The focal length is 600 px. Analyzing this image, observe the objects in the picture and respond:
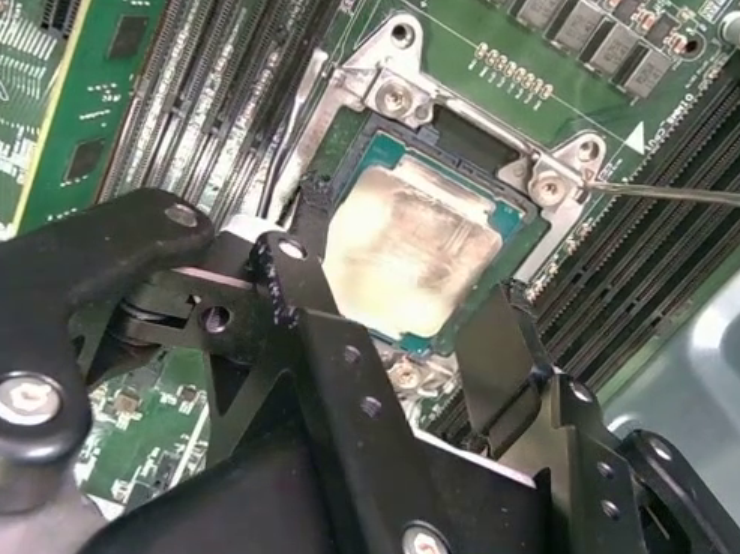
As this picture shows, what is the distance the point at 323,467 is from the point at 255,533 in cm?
1.2

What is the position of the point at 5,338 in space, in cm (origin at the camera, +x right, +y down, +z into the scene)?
(-4.0, 0.7, 6.4)

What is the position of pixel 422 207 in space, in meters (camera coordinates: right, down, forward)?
(0.013, -0.018, 0.153)

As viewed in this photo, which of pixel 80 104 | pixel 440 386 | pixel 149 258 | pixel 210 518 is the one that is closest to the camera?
pixel 210 518

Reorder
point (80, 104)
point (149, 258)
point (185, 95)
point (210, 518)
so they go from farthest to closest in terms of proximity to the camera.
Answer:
point (185, 95) > point (80, 104) > point (149, 258) > point (210, 518)

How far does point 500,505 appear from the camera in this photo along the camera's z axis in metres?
0.083

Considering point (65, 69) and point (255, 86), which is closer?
point (65, 69)

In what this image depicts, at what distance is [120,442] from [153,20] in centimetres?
13.9

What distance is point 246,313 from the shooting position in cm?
10.3

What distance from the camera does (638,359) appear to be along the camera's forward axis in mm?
187

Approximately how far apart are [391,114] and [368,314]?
0.055m

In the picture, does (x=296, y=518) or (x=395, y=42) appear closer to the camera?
(x=296, y=518)

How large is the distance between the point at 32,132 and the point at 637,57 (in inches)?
5.85

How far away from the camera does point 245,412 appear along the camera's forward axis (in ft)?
0.320

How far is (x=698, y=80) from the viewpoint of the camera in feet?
0.481

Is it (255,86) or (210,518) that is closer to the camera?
(210,518)

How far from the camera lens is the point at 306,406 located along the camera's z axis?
3.09 inches

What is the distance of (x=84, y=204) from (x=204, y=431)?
0.089m

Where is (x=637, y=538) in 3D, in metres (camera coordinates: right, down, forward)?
(0.037, 0.036, 0.081)

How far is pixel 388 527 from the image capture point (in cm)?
6.1

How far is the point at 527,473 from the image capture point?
0.323 feet

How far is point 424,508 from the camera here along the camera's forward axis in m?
0.066

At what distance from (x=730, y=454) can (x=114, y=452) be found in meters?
0.190
